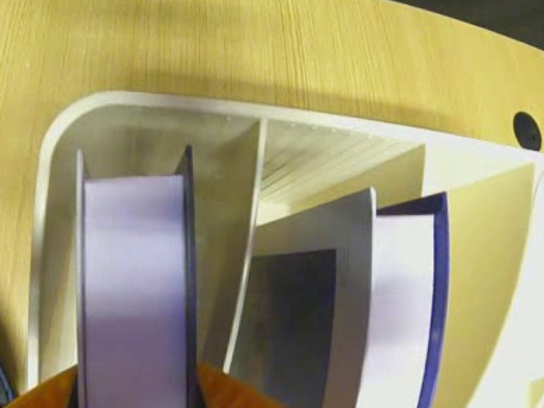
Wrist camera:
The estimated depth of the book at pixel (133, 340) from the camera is 11.8 centimetres.
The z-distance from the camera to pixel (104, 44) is 34.1 centimetres.
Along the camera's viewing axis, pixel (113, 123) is 17.3 centimetres out.
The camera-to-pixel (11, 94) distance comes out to 31.2 centimetres.
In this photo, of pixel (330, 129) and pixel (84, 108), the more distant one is pixel (330, 129).
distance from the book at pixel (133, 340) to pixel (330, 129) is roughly 12.1 centimetres
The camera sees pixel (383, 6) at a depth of 44.3 centimetres.
